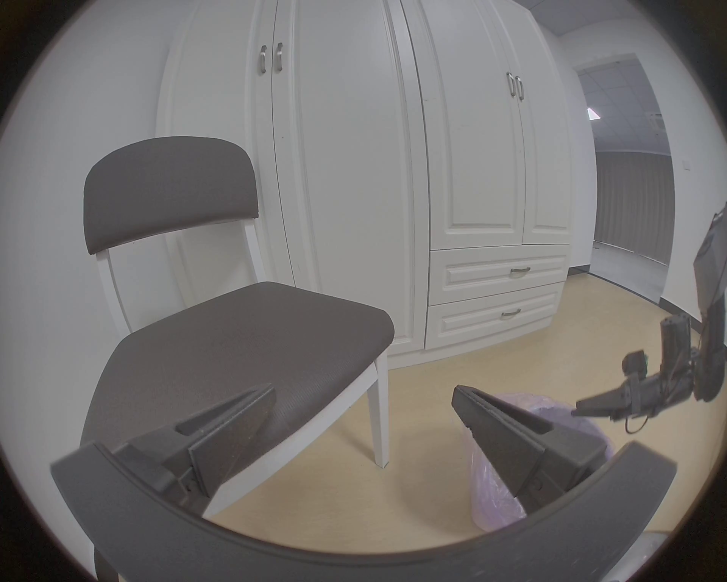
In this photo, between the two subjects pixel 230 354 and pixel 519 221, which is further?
pixel 519 221

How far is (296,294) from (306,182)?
303 millimetres

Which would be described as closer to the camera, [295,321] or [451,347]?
[295,321]

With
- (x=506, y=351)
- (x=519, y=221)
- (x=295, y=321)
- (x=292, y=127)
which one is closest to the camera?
(x=295, y=321)

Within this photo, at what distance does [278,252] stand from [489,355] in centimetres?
87.6

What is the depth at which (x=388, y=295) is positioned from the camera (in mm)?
593

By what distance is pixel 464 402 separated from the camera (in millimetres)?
76

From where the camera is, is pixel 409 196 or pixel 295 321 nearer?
pixel 295 321

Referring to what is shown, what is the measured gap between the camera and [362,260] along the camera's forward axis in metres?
0.542

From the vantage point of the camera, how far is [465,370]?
666mm

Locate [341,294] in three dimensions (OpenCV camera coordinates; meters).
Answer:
(-0.062, 0.006, 0.574)

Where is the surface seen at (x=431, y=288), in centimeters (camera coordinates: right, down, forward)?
(21.7, -1.2, 60.1)

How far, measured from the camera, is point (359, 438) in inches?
18.65

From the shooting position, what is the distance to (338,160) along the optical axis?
1.430 ft

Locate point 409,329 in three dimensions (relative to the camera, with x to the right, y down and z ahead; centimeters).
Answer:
(15.9, 12.5, 65.0)

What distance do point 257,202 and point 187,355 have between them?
373 millimetres

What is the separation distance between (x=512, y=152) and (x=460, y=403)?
790mm

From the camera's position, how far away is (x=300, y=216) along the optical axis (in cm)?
47.5

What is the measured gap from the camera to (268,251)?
1.624 feet

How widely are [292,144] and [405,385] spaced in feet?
2.656

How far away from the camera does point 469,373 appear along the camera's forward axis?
2.117 feet

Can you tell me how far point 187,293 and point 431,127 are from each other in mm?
871

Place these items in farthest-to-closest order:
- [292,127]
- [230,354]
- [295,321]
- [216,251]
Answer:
[216,251], [292,127], [295,321], [230,354]
